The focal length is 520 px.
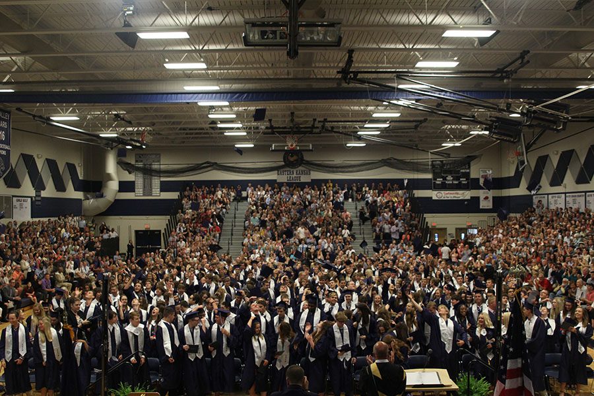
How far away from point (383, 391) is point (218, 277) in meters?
9.14

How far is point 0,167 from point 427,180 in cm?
2540

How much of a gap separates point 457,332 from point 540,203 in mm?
23159

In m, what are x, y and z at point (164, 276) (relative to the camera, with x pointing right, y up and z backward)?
(-4.06, -2.40, -15.96)

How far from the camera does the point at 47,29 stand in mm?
12672

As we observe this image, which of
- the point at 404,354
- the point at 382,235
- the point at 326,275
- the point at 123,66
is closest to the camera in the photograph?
the point at 404,354

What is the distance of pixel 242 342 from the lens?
9.34 meters

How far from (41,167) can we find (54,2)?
1921 centimetres

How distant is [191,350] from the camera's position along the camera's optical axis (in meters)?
9.06

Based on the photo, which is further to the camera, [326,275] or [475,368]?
[326,275]

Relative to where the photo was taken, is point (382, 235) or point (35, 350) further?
point (382, 235)

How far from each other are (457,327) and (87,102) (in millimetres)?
14699

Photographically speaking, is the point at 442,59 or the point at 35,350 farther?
the point at 442,59

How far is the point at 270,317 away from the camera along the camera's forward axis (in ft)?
31.2

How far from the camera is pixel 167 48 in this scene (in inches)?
639

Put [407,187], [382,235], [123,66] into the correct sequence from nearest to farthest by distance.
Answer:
[123,66], [382,235], [407,187]

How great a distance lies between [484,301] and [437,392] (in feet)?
12.5

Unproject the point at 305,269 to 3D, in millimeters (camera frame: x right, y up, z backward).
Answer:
(273, -2196, -15969)

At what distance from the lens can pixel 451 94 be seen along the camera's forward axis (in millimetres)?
16234

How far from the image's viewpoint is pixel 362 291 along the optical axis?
40.1 feet

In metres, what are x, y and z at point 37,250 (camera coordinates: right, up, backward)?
(-10.87, -2.20, -21.84)

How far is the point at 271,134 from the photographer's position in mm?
30938

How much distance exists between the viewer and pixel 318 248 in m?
24.3
